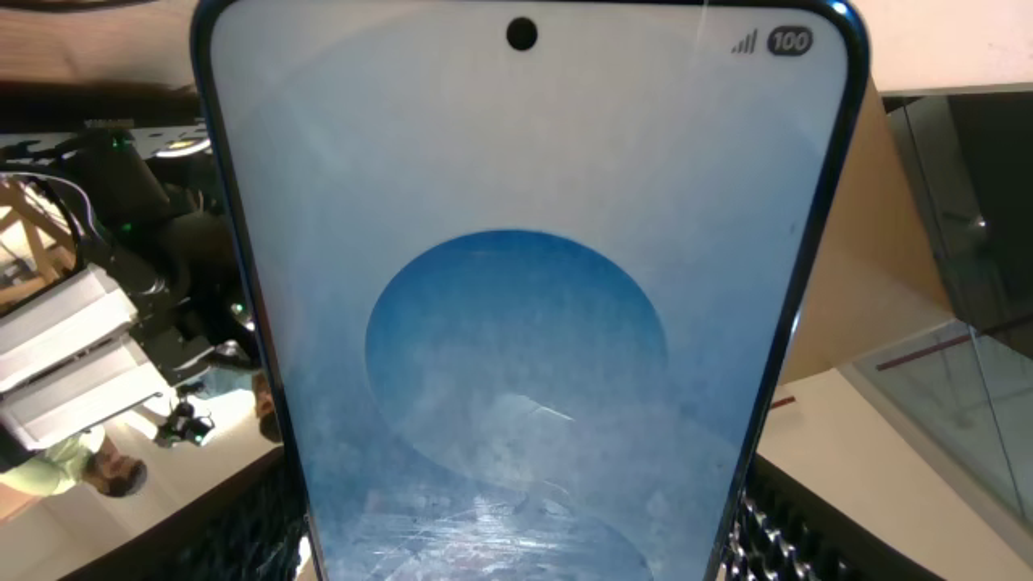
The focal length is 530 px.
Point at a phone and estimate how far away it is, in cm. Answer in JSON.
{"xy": [533, 175], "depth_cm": 6.4}
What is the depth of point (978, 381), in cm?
255.4
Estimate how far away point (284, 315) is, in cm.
7.4
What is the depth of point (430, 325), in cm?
7.3
